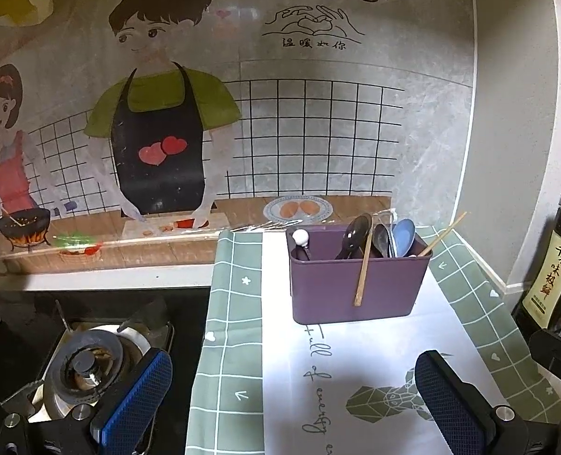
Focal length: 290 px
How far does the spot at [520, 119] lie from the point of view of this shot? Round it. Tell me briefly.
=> 12 inches.
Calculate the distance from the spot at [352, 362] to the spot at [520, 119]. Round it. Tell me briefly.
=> That's roughly 17 inches.
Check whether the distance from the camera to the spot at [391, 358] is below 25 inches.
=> Yep.
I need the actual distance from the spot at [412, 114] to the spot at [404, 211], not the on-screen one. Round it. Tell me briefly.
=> Just about 7 inches.
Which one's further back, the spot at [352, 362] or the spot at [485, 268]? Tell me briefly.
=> The spot at [485, 268] is deeper.
